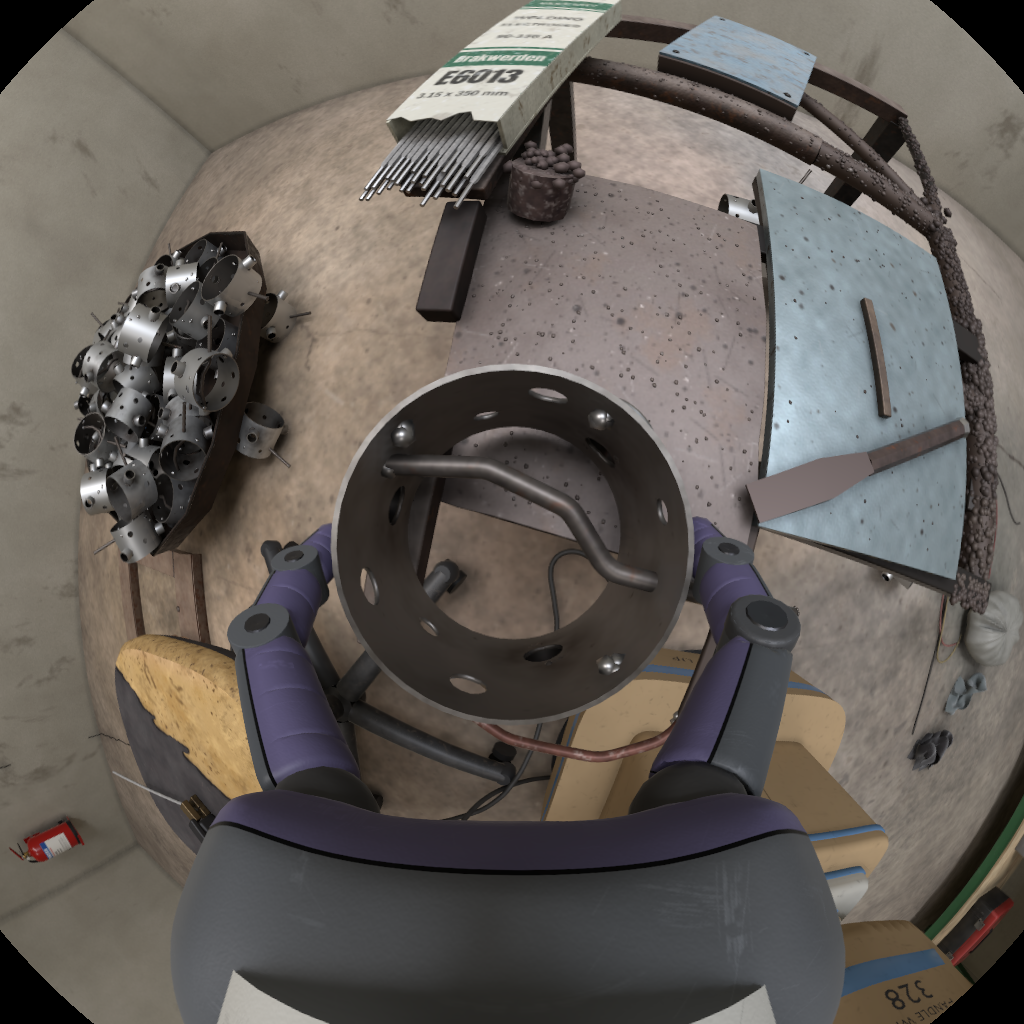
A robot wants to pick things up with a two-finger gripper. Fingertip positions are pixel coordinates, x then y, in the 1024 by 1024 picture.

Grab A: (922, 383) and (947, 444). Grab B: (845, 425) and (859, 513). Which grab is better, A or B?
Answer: B

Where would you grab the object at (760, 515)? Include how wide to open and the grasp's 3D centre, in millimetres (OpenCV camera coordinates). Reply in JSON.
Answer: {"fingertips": [[870, 430], [886, 487]], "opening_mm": 36, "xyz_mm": [221, -32, 166]}

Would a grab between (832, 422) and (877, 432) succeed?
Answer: No

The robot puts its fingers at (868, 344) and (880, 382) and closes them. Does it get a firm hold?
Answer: No

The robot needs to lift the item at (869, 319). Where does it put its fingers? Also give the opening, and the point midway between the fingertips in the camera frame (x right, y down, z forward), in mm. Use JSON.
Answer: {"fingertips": [[858, 352], [889, 362]], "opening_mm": 30, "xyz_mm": [234, -100, 168]}

